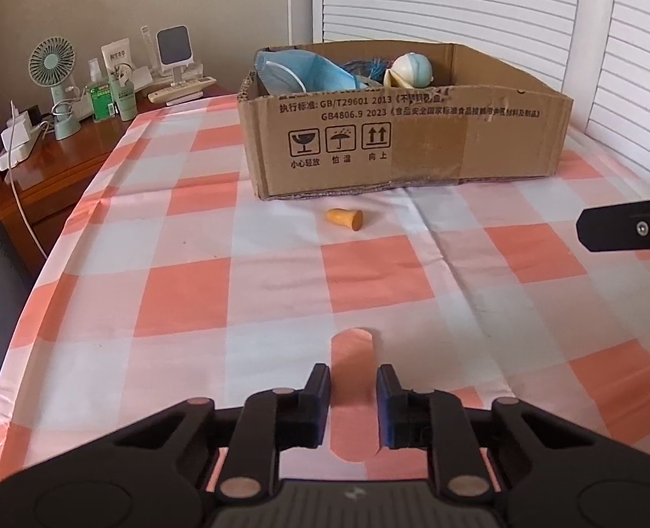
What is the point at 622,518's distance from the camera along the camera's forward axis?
3.7 centimetres

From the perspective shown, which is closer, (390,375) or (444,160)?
(390,375)

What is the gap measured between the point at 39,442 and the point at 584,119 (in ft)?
2.073

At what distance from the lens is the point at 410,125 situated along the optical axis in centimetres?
24.8

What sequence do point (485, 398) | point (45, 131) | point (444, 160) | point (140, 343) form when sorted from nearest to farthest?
point (485, 398) < point (140, 343) < point (444, 160) < point (45, 131)

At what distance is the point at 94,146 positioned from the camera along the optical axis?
1.806 feet

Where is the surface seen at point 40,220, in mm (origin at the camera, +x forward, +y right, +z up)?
(502, -464, 76)

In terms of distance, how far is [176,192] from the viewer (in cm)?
29.4

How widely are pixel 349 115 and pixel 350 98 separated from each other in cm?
1.2

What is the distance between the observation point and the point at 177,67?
680 millimetres

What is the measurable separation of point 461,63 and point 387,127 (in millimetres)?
276

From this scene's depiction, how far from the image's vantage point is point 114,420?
153mm

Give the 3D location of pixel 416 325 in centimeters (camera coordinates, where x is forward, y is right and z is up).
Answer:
(18.9, 4.5, -3.1)

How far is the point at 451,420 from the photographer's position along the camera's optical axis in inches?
3.22

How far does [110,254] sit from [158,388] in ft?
0.403

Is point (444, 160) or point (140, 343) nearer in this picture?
point (140, 343)

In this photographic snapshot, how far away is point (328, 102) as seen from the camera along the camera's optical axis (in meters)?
0.231

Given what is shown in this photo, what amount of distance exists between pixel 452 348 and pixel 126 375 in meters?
0.163

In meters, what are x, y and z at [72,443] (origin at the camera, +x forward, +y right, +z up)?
(0.142, -0.123, -0.083)

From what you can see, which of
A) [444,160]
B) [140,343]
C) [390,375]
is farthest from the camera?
[444,160]

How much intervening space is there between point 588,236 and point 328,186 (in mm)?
181

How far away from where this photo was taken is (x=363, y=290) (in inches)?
8.22

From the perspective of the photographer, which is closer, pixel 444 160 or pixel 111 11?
pixel 444 160
